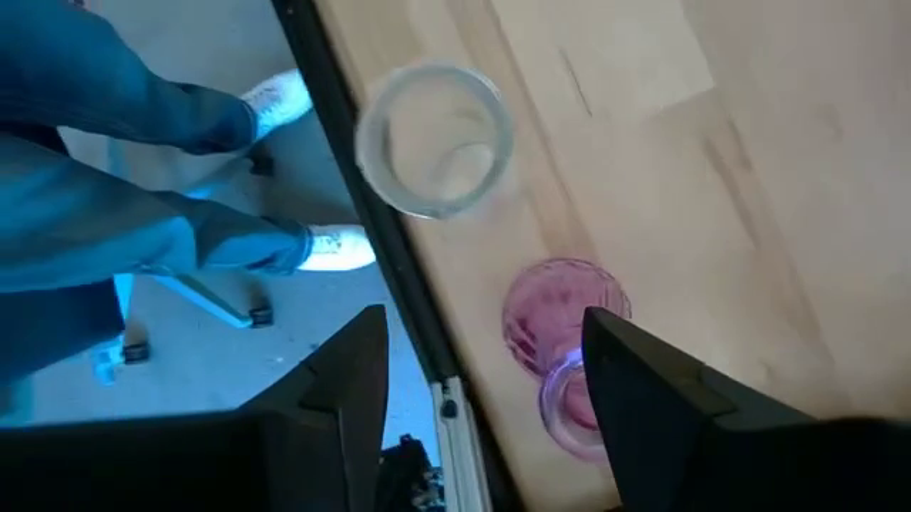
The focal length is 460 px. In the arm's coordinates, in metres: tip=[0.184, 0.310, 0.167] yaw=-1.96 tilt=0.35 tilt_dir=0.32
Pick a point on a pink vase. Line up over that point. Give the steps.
Pink vase: at (562, 342)
Spot straight below the gripper: (539, 257)
Error right in the image: about 0.016 m
Error up in the image: about -0.049 m
Image right, in the arm's axes = (cos(yaw), sin(yaw)) = (cos(-1.96), sin(-1.96)) = (-0.379, -0.925)
Image up, in the arm's axes = (-sin(yaw), cos(yaw)) = (0.925, -0.379)
Move = error right * image right + error up * image up = 0.016 * (-0.379, -0.925) + (-0.049) * (0.925, -0.379) = (-0.051, 0.004) m
Target = tip + move = (0.184, 0.310) + (-0.051, 0.004) = (0.133, 0.314) m
Distance to move = sqrt((-0.051)^2 + 0.004^2) = 0.051 m
Lined up before the move (within 0.02 m)? 0.051 >= 0.02, so no
